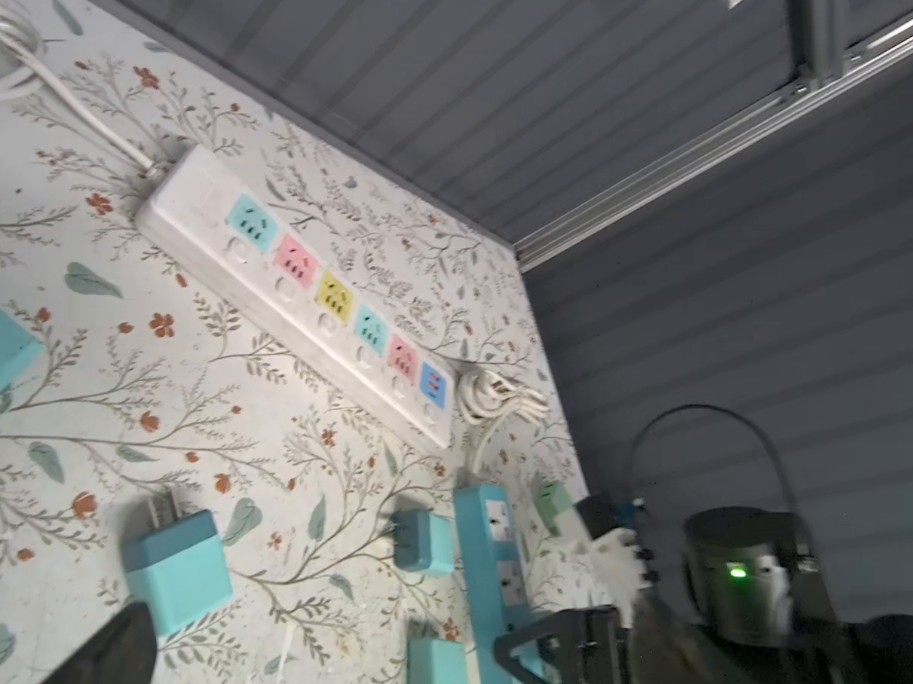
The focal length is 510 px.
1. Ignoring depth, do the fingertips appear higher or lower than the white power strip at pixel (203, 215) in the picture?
Lower.
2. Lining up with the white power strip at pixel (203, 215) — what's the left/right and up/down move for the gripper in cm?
Left 12 cm, then up 0 cm.
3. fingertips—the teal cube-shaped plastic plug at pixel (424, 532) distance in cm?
Approx. 32 cm.
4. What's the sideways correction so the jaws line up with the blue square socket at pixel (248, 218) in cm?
Left 10 cm.
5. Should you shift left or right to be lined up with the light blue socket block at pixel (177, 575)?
Left.
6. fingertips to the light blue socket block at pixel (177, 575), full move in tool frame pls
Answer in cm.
Left 10 cm, then down 12 cm, then forward 11 cm.
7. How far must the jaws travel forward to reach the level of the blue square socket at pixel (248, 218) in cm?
Approx. 31 cm.
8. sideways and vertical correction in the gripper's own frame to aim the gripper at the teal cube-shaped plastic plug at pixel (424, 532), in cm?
Right 3 cm, then down 22 cm.
